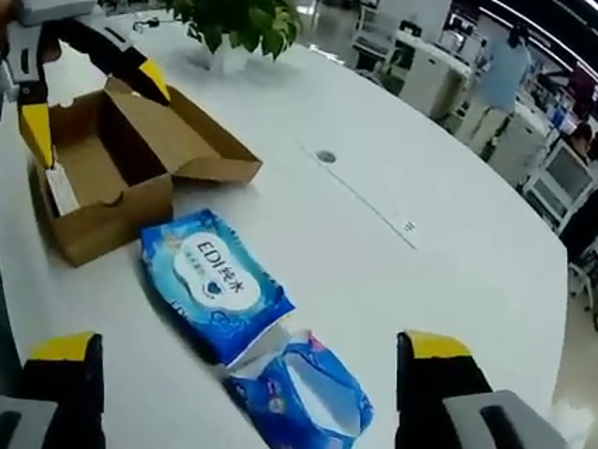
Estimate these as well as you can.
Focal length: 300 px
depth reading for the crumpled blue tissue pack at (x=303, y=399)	23.3 cm
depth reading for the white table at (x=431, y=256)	47.8 cm
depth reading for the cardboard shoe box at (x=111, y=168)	41.1 cm
